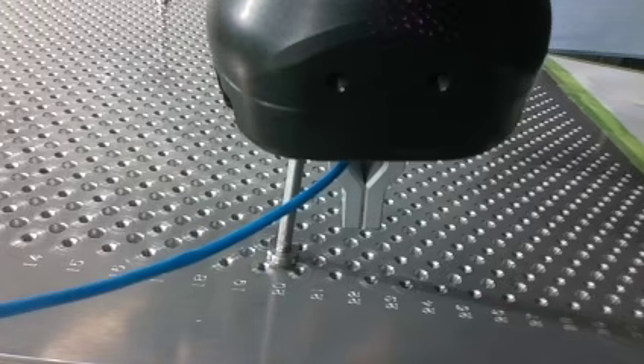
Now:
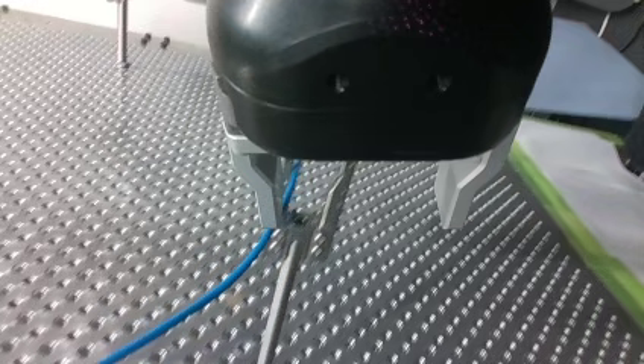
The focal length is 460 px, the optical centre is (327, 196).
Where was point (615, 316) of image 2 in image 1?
out of view
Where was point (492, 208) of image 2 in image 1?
[542, 129]
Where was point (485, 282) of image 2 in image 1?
[530, 190]
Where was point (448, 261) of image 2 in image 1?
[490, 169]
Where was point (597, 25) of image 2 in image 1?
out of view
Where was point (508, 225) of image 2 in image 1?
[559, 144]
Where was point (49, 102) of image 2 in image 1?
[90, 24]
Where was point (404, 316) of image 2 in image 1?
[438, 211]
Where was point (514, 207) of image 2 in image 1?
[567, 130]
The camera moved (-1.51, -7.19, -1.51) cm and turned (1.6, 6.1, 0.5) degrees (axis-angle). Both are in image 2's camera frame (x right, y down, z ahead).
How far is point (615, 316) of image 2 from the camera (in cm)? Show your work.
Match in image 1: out of view, so can't triangulate
Depth by eye ≈ 41.2 cm
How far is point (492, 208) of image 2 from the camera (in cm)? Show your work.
Match in image 1: (542, 129)
Lens distortion: small
With the camera's turn undone = (542, 129) rotated by (-1.6, -6.1, -0.5) degrees = (484, 143)
Shift in y = 143 − 208 = -65 px
Pixels from centre = 143 − 196 = -53 px
Depth = (focal length × move down − pixels from centre × move ahead) / shift = (460 × (-7.19) − (-53) × (-1.51)) / (-65) = (-3307.4 − 80.03) / (-65) = -3387.43 / (-65) = 52.1 cm
